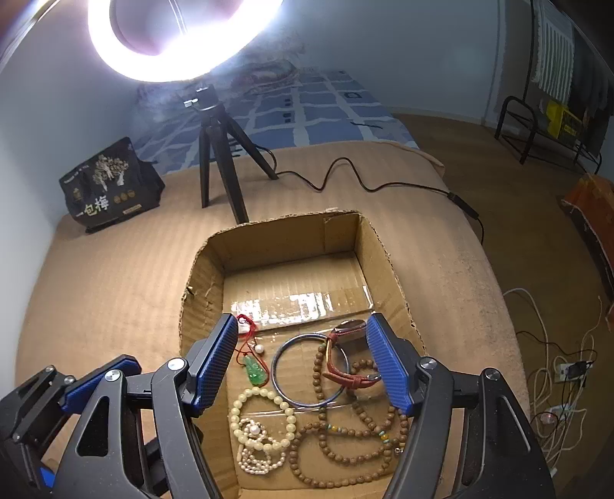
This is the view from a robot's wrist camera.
Prompt: What's the depth to the spot at column 384, row 420? In millimetres, please. A rough figure will do. Answer in JSON.
Response: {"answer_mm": 152}

Prompt: Could you figure out which of the spot at column 321, row 435 and the spot at column 240, row 247 is farther away? Answer in JSON.
Response: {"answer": "spot at column 240, row 247"}

Prompt: I'd like to know the distance between the spot at column 392, row 359 and the spot at column 321, row 435. In millimetres, please. A rough figure will do. Answer in JSON.
Response: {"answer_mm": 130}

Prompt: Tell me how far it is between the spot at column 443, row 138 and the spot at column 244, row 347. In millimetres, please. A rough figure will do. Answer in JSON.
Response: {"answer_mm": 1430}

